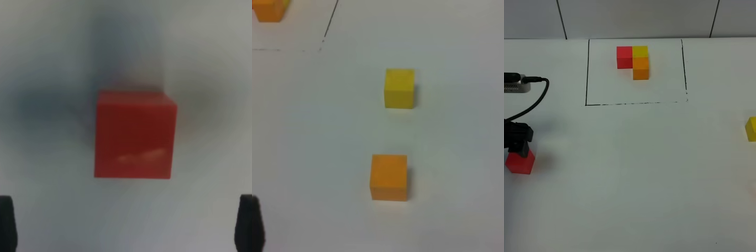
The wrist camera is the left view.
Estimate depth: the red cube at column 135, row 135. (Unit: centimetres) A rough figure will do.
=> 15
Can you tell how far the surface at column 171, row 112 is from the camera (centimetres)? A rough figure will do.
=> 14
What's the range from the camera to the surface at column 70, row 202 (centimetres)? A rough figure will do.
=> 21
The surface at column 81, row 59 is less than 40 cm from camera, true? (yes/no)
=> yes
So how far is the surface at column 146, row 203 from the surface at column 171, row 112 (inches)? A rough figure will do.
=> 4
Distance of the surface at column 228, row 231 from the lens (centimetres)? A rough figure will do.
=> 23
